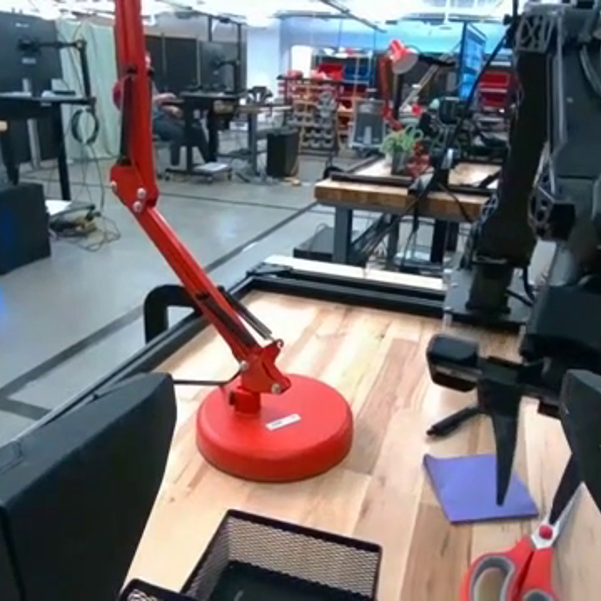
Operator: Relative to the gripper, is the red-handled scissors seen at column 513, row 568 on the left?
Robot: No.
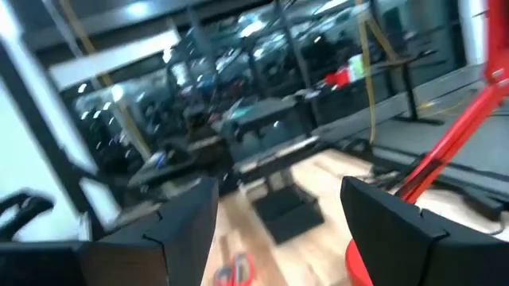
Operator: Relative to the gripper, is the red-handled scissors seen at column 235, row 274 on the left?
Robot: Yes.
